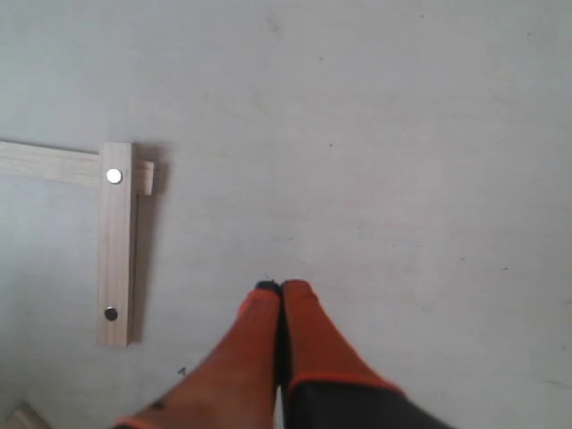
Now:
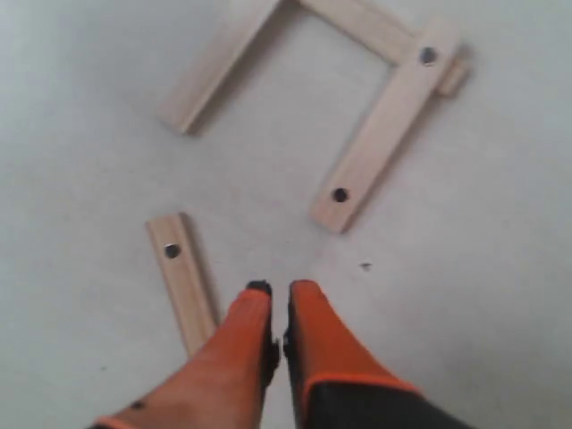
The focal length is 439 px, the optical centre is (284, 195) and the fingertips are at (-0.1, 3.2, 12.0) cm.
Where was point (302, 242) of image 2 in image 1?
[109, 367]
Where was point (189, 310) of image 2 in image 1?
out of view
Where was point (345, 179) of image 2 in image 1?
[107, 298]
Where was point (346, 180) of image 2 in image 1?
[108, 300]
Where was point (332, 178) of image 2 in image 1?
[97, 304]
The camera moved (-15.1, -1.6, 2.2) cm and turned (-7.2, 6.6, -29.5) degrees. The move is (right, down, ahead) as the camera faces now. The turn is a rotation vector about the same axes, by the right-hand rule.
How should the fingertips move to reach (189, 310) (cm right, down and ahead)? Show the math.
Same point in image 1: out of view, so can't triangulate
Depth by eye ≈ 21.7 cm
Right of the camera = (x − centre x) × depth ÷ focal length = (189 − 284) × 21.7 ÷ 439 = -4.7 cm
Down from the camera = (y − centre y) × depth ÷ focal length = (310 − 195) × 21.7 ÷ 439 = 5.7 cm
From the fingertips = (right, down, depth) − fingertips = (-4.7, 5.7, 21.7) − (-0.1, 3.2, 12.0) = (-4.6, 2.5, 9.7) cm
Would the fingertips close on that exact spot? no
